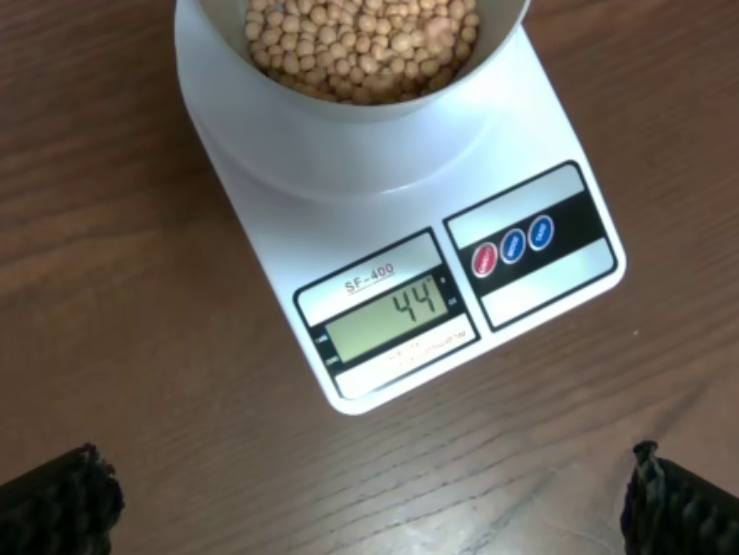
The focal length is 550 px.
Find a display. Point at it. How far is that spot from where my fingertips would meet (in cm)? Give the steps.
Where the fingertips would meet: pixel (370, 488), depth: about 9.5 cm
Display: pixel (410, 305), depth: about 24.1 cm
Ahead = object depth - fingertip depth = 24.1 - 9.5 = 14.6 cm
Right of the fingertips: about 1.6 cm
Down from the fingertips: about -2.9 cm
Straight-line distance = sqrt(ahead^2 + right^2 + down^2) = sqrt(14.6^2 + 1.6^2 + (-2.9)^2) = 15.0 cm
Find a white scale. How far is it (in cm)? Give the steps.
Pixel: (425, 217)
Opposite edges: (240, 218), (543, 72)
Span in the image = sqrt((543 - 240)^2 + (218 - 72)^2) = 336 px
True span: about 15.0 cm
Distance = focal length * true span / span in the image = 550 * 15.0 / 336 = 24.6 cm
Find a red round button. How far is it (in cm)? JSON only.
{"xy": [484, 258], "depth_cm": 24.3}
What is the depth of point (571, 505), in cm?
26.0
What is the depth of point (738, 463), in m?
0.27
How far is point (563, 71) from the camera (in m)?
0.27
